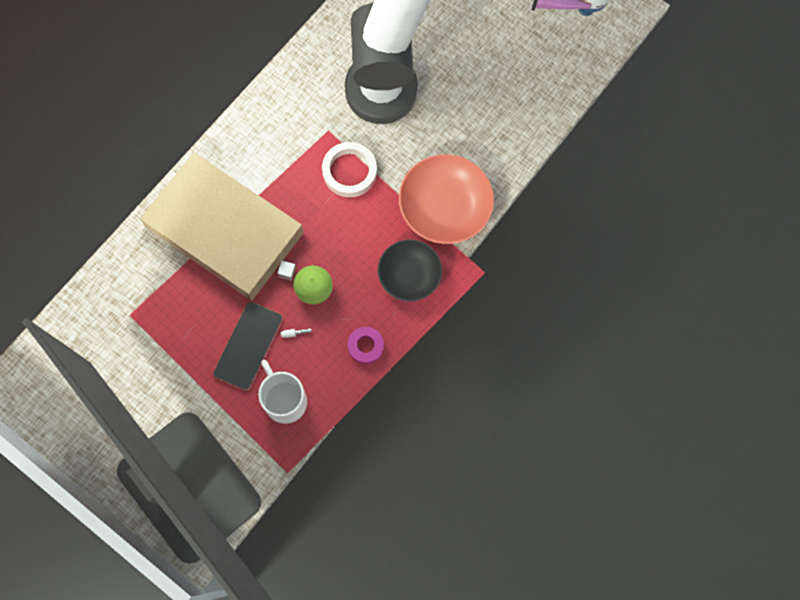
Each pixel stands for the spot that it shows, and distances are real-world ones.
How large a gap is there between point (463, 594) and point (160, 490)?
1.155 m

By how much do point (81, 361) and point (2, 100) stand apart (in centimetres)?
131.6

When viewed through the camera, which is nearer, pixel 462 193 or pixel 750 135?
pixel 462 193

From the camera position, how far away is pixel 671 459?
7.744 ft

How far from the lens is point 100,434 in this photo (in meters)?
1.698

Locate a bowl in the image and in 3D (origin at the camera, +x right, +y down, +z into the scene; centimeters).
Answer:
(446, 199), at (8.8, -18.9, 182.4)

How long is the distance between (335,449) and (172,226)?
0.814m

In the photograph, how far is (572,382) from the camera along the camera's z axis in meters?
2.402

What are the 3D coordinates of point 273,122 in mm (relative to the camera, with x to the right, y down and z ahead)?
(-243, -341, 1859)

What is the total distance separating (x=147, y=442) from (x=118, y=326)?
0.288 metres

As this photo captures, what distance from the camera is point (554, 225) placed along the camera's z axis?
8.225 ft

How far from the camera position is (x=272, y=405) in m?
1.715

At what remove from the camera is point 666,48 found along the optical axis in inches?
104.25

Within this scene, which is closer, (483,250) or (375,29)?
(375,29)

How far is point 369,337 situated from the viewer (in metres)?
1.745

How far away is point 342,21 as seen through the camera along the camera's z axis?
6.295ft

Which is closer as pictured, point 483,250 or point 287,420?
point 287,420

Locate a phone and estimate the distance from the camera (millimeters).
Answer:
(248, 346), 1737 millimeters

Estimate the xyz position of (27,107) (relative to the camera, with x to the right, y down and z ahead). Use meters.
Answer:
(-0.981, -0.507, 2.551)
